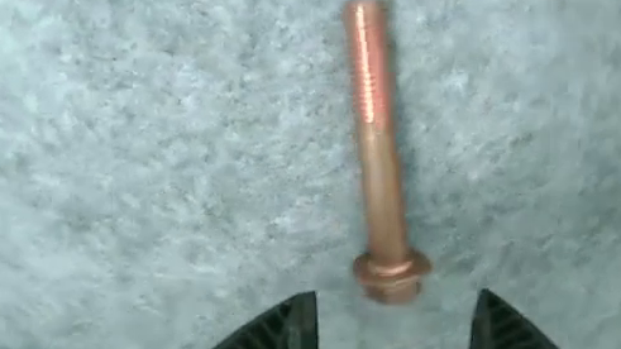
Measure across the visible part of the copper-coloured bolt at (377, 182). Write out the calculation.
Physical span ≈ 7.7 cm
Endpoints: (348, 2), (397, 303)
Span in pixels = sqrt((397 - 348)^2 + (303 - 2)^2) = 305 px
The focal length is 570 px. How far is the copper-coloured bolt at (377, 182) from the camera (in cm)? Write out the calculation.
Depth = focal length * physical span / span in pixels = 570 * 7.7 / 305 = 14.4 cm
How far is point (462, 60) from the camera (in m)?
0.137
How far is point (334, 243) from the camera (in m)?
0.157
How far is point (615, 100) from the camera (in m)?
0.143
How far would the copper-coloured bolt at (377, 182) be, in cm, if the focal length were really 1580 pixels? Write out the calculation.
Depth = focal length * physical span / span in pixels = 1580 * 7.7 / 305 = 39.9 cm
